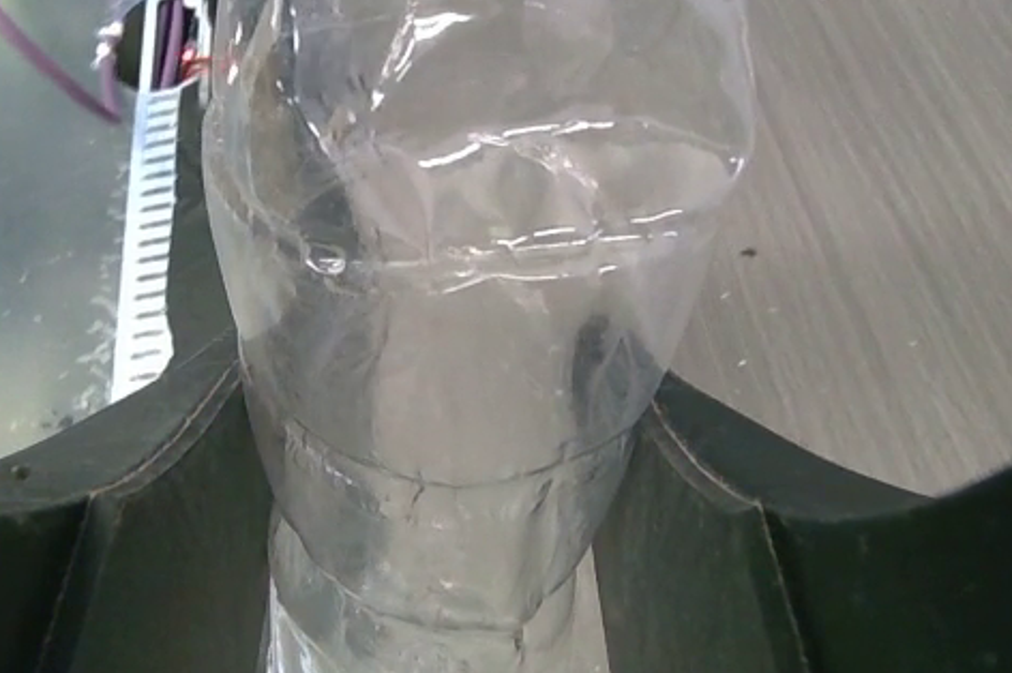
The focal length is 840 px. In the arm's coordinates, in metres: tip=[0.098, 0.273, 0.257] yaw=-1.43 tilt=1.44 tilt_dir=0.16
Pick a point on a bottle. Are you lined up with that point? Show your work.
Bottle: pixel (479, 114)
Going straight down, the gripper lands at: (435, 327)
Error right in the image ≈ 0.013 m
Error up in the image ≈ -0.014 m, ignoring height (the point only appears above the landing spot because of the viewpoint)
Image right, in the arm's axes = (cos(yaw), sin(yaw)) = (cos(-1.43), sin(-1.43)) = (0.140, -0.990)
Image up, in the arm's axes = (-sin(yaw), cos(yaw)) = (0.990, 0.140)
Move = error right × image right + error up × image up = 0.013 × (0.140, -0.990) + (-0.014) × (0.990, 0.140) = (-0.012, -0.015) m
Goal = tip + move = (0.098, 0.273) + (-0.012, -0.015) = (0.086, 0.258) m
Length of the move = √((-0.012)² + (-0.015)²) = 0.019 m
Lined up (within 0.02 m)? 0.019 < 0.02, so yes
